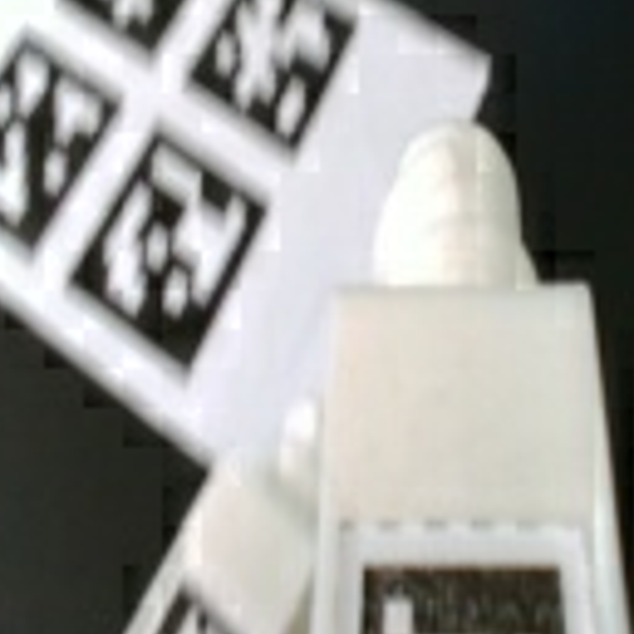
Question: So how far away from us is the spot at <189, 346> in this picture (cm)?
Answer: 25.7 cm or so.

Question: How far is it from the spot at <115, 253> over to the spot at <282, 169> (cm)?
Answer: 6.0 cm or so.

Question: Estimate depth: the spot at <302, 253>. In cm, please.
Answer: Somewhere near 27.0 cm.

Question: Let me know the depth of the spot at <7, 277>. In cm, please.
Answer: 27.5 cm.

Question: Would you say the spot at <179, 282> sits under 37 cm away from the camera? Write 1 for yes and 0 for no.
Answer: 1

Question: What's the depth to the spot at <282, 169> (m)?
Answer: 0.287 m or so.

